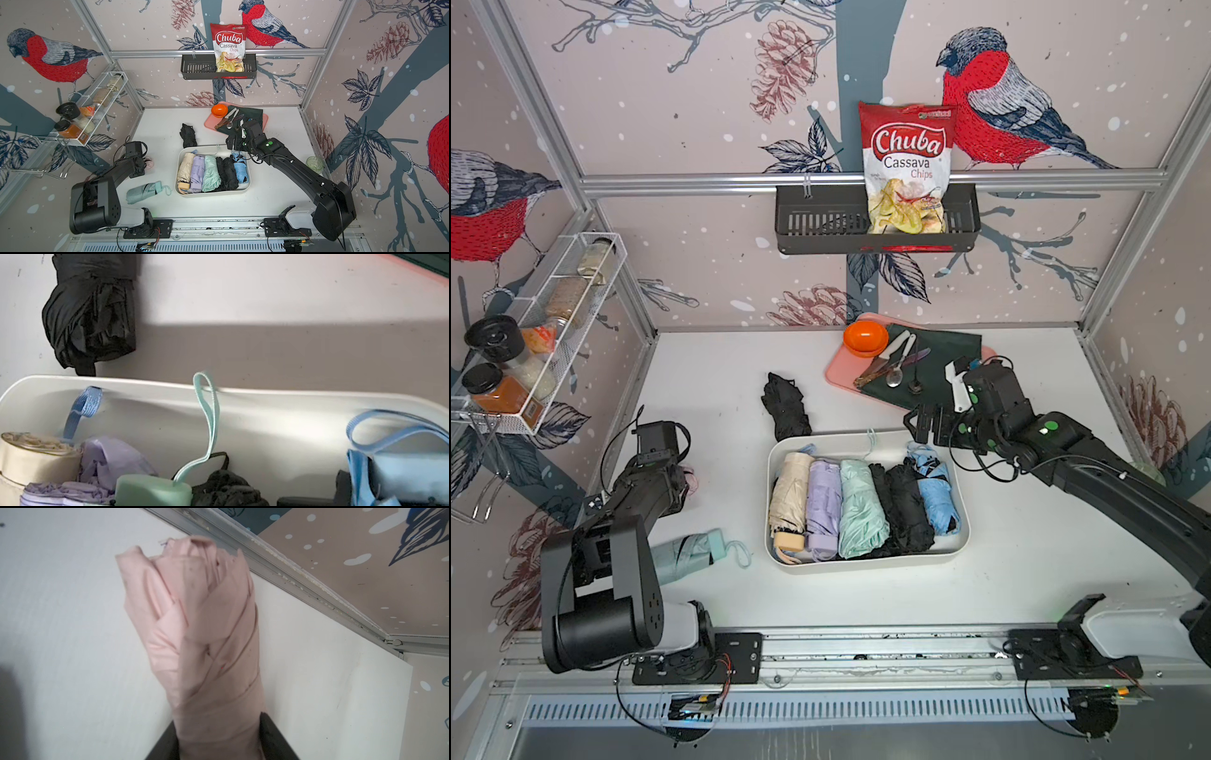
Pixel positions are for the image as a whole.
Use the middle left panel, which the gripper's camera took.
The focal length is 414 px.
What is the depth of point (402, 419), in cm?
22.8
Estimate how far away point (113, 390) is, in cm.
33.5
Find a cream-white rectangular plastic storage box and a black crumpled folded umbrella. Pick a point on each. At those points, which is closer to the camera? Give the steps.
Cream-white rectangular plastic storage box: at (295, 399), depth ≈ 23.5 cm
Black crumpled folded umbrella: at (92, 283), depth ≈ 35.5 cm
Depths: 23.5 < 35.5
Answer: cream-white rectangular plastic storage box
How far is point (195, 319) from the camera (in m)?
0.361
